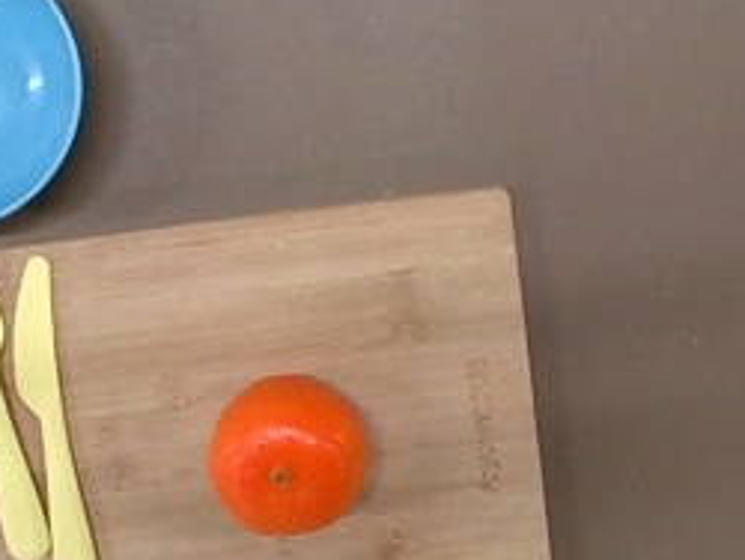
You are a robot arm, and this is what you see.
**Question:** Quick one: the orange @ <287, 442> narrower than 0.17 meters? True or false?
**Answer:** true

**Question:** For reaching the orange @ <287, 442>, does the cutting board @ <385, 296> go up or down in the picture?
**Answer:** down

